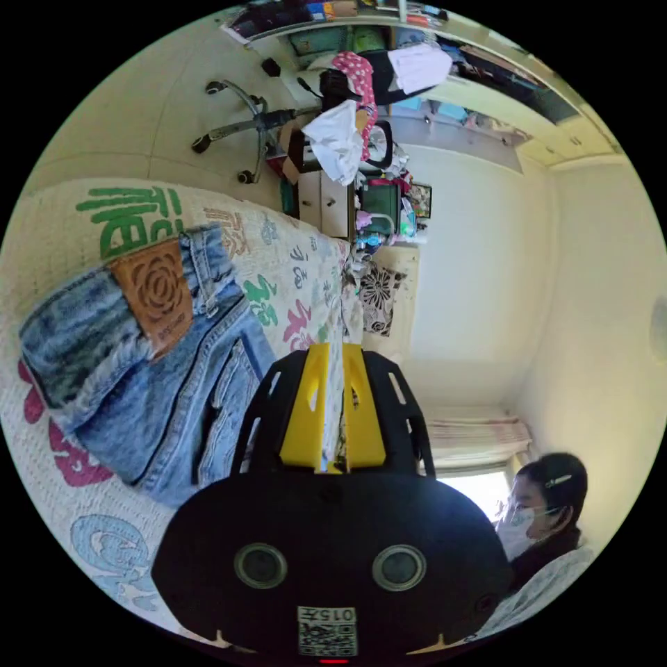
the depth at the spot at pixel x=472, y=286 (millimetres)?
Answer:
1581mm
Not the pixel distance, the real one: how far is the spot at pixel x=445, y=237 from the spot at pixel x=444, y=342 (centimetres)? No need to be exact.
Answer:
103cm
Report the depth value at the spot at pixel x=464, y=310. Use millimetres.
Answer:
1693mm
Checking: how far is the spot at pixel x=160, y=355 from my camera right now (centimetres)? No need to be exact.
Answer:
12cm
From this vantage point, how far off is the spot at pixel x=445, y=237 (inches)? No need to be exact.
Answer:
56in
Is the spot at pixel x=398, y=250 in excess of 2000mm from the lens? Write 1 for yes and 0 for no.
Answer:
0
